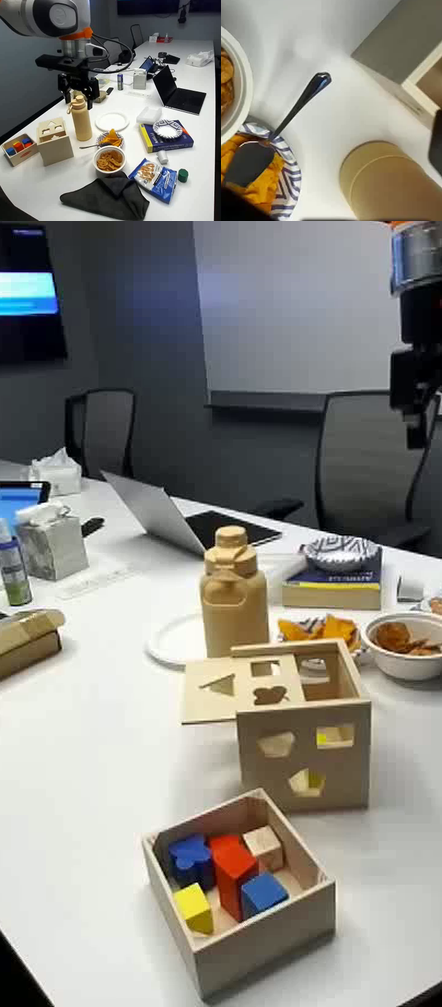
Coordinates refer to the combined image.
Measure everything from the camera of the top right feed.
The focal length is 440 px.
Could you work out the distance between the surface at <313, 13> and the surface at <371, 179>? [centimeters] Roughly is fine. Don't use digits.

twenty centimetres

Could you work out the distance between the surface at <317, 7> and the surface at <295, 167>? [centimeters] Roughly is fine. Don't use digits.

nineteen centimetres

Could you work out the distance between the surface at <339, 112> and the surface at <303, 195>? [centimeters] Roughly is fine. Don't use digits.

twelve centimetres

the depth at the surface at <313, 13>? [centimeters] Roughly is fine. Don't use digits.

fifty-one centimetres

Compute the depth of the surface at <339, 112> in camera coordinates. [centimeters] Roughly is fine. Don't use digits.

fifty-six centimetres

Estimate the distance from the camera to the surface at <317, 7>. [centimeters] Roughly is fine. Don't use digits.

fifty-one centimetres

